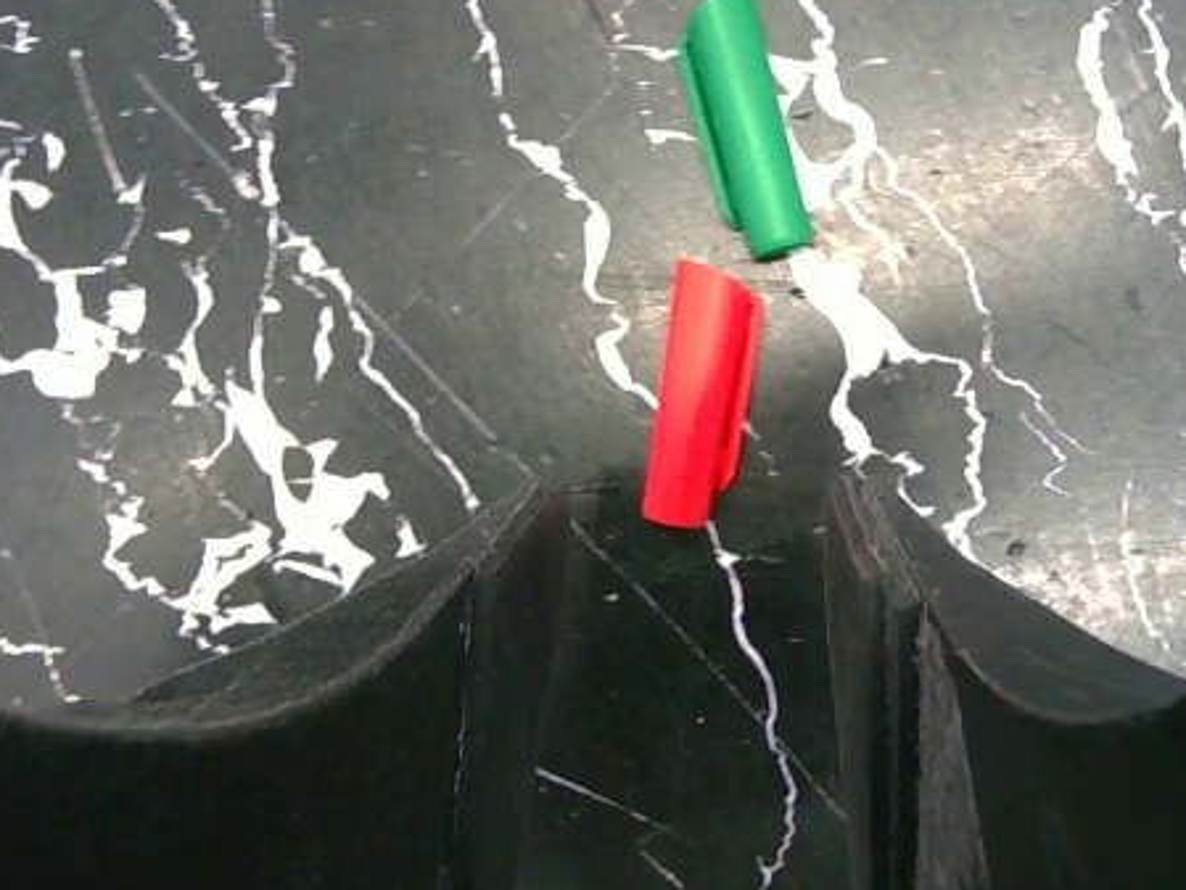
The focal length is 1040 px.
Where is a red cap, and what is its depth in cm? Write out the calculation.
Pixel: (717, 315)
Endpoints: (681, 528), (724, 275)
Size in the image = sqrt((724 - 681)**2 + (528 - 275)**2) = 257 px
True size ~ 4.1 cm
Distance from the camera = focal length * true size / size in the image = 1040 * 4.1 / 257 = 16.6 cm
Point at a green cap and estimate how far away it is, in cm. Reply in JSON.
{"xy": [725, 51], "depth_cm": 16.3}
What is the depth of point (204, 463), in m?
0.179
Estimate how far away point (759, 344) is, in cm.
17.4
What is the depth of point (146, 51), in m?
0.178
